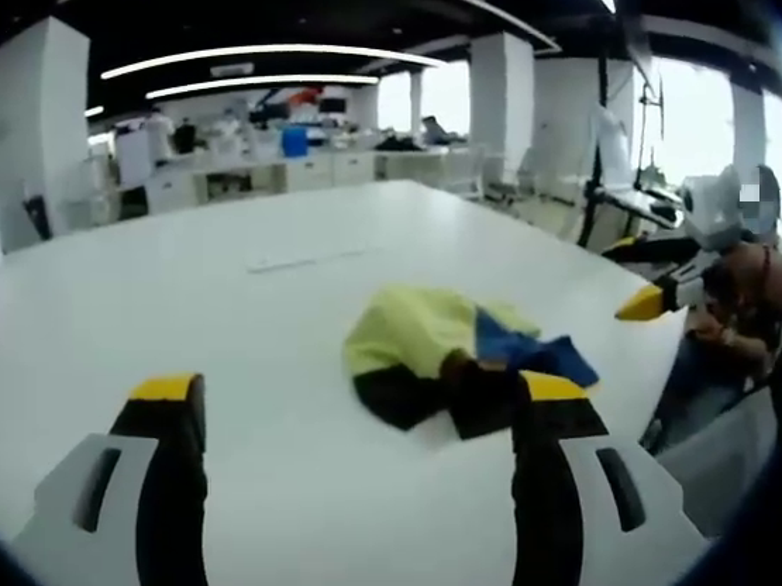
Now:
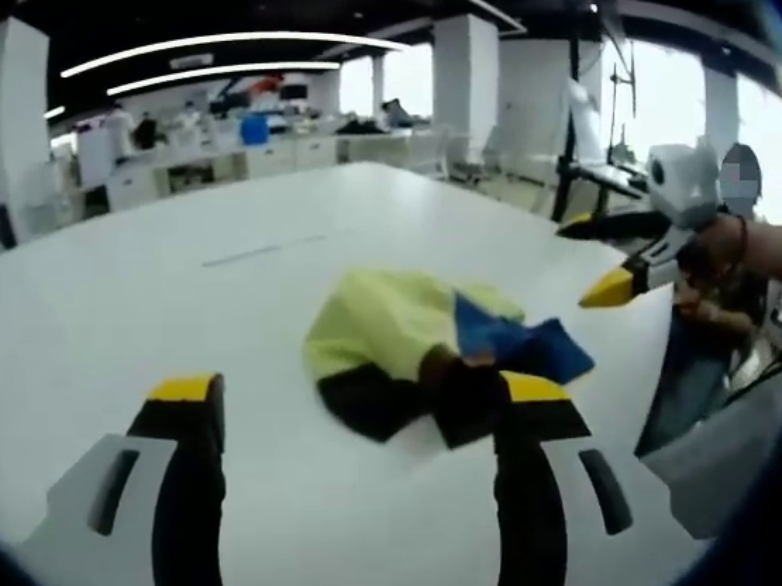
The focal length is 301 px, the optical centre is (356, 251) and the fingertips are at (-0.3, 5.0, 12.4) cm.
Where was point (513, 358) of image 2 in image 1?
[523, 367]
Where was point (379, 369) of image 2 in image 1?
[407, 369]
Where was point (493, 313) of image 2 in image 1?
[510, 328]
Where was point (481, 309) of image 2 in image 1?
[499, 324]
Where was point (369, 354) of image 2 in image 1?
[400, 356]
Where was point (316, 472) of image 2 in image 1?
[346, 454]
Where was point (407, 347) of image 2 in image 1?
[432, 351]
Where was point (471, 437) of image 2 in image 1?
[484, 431]
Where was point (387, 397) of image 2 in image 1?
[411, 395]
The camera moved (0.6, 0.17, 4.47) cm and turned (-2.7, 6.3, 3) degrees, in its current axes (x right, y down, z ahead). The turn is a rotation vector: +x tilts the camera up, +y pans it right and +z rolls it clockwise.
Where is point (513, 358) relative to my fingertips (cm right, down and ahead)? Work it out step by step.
Same point in image 1: (523, 367)
Lens distortion: too large to triangulate
Depth by eye ≈ 23.3 cm
Right of the camera ≈ 14.3 cm
Down from the camera ≈ 9.7 cm
Offset = (right, down, depth) - fingertips = (14.3, 9.7, 23.3) - (-0.3, 5.0, 12.4) = (14.6, 4.7, 10.9) cm
Between the fingers? no
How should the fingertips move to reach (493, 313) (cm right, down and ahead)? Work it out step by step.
Same point in image 1: (510, 328)
Lens distortion: too large to triangulate
Depth by eye ≈ 30.4 cm
Right of the camera ≈ 15.3 cm
Down from the camera ≈ 6.9 cm
Offset = (right, down, depth) - fingertips = (15.3, 6.9, 30.4) - (-0.3, 5.0, 12.4) = (15.6, 1.9, 18.0) cm
Between the fingers? no
